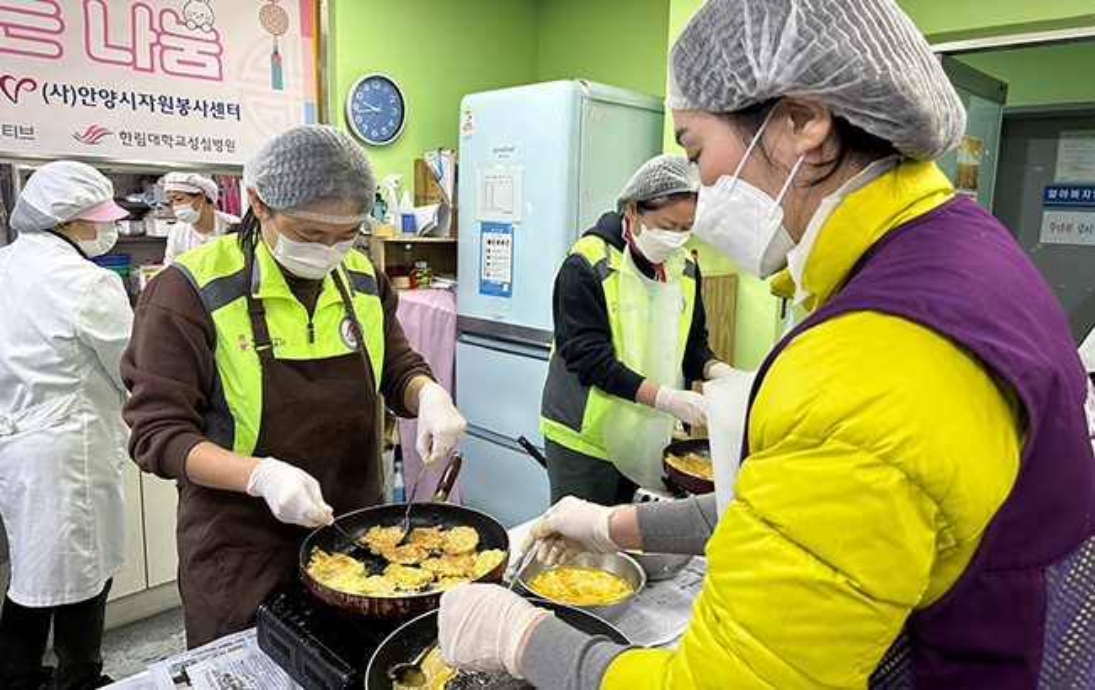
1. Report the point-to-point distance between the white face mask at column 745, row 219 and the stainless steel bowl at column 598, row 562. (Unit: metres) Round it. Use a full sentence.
The white face mask at column 745, row 219 and the stainless steel bowl at column 598, row 562 sit about 0.7 meters from each other.
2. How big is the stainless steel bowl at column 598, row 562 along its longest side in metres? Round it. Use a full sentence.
A ruler laid along the stainless steel bowl at column 598, row 562 would read about 0.2 meters.
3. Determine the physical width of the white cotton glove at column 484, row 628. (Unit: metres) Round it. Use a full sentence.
The real-world width of the white cotton glove at column 484, row 628 is close to 0.1 meters.
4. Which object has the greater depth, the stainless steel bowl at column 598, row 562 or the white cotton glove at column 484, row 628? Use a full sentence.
Checking the stainless steel bowl at column 598, row 562 against the white cotton glove at column 484, row 628, the farther from the camera turns out to be the stainless steel bowl.
